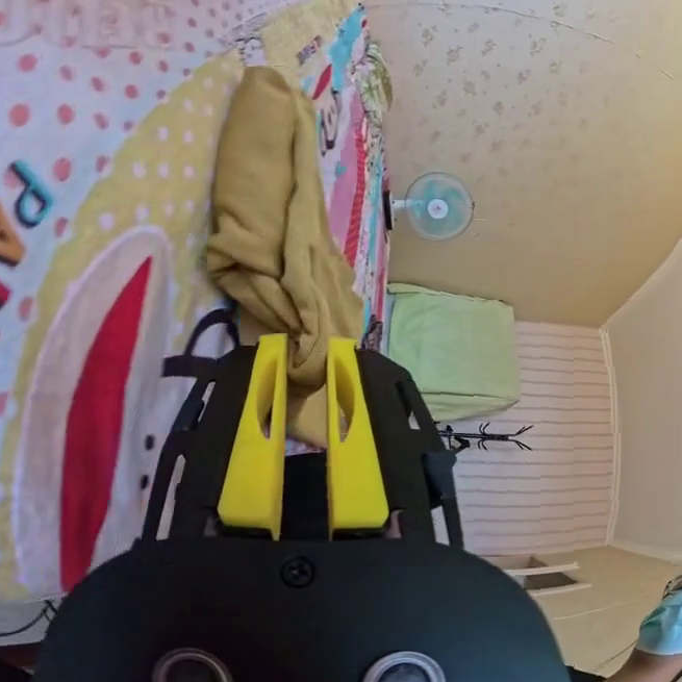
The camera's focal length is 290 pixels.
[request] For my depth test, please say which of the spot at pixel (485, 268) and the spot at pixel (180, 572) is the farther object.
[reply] the spot at pixel (485, 268)
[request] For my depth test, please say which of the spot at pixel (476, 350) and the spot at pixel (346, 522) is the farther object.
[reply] the spot at pixel (476, 350)
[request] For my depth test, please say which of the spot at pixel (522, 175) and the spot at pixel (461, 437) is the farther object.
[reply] the spot at pixel (461, 437)
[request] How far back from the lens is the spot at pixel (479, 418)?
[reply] 2.23m
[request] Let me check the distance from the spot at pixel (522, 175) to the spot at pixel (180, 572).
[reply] 1.93m
